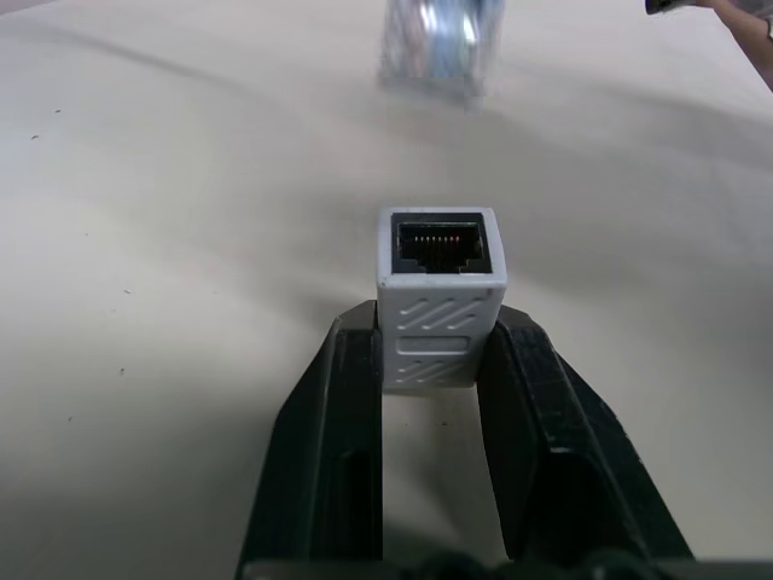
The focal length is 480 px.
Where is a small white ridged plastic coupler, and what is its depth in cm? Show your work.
Location: (435, 297)
Endpoints: (377, 300), (501, 300)
Apparent size = 501 − 377 = 124 px
True size ≈ 2.0 cm
Distance from the camera = focal length × true size ÷ apparent size = 480 × 2.0 ÷ 124 = 7.7 cm
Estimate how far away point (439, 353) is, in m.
0.088
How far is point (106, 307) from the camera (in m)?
0.112
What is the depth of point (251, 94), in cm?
19.2
